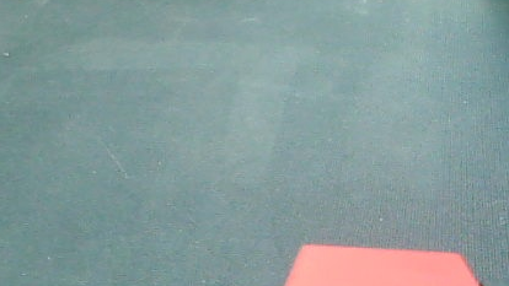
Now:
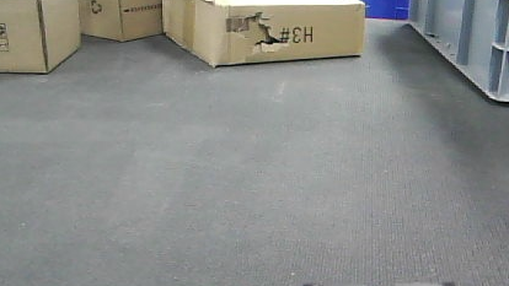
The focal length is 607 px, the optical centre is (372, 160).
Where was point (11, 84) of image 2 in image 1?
out of view
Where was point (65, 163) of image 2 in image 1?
[181, 93]
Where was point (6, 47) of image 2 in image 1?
out of view
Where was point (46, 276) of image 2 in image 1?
[184, 222]
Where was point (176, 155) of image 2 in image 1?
[279, 82]
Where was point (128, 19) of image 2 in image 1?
out of view
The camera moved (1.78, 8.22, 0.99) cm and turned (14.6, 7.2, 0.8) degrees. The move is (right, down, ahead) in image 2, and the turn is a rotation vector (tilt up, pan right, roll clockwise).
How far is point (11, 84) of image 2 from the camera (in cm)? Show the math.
In image 1: out of view, so can't triangulate
Depth ≈ 73.5 cm
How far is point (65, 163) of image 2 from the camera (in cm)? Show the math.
In image 1: (181, 93)
Lens distortion: small
With the camera's turn undone = (181, 93) rotated by (-14.6, -7.2, -0.8) degrees = (92, 253)
Disparity in y = 253 - 163 = 90 px
Pixels from centre = 253 - 160 = 93 px
Depth = (focal length · move down - pixels from centre · move ahead) / disparity = (607 · 8.22 - 93 · 0.99) / 90 = (4989.54 - 92.07) / 90 = 4897.47 / 90 = 54.4 cm
